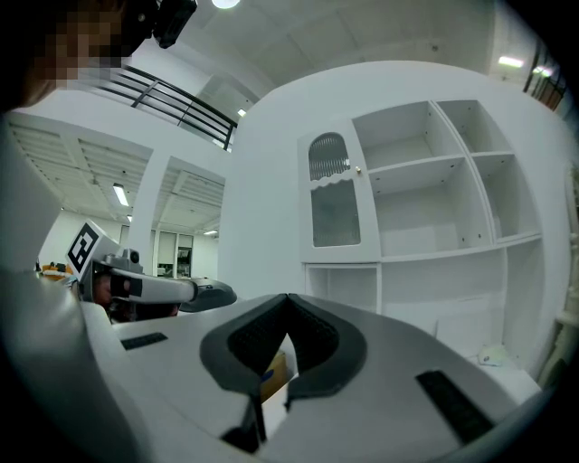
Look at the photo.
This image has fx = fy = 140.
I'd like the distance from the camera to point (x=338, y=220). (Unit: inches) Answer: around 18.8 in
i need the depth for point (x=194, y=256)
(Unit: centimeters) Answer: around 535.1 cm
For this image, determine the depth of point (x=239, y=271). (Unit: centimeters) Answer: around 119.5 cm
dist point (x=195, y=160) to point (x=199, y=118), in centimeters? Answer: around 116.2 cm
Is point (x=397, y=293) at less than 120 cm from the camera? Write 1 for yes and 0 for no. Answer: 1
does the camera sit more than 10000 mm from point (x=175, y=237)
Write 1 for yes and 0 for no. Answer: 0
